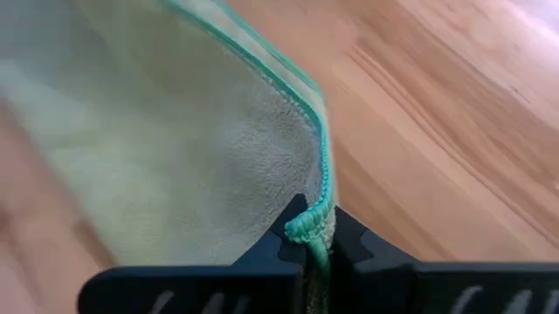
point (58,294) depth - 20.3 centimeters
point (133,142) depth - 21.5 centimeters
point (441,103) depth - 20.9 centimeters
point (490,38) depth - 21.5 centimeters
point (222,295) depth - 3.6 centimeters
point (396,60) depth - 21.8 centimeters
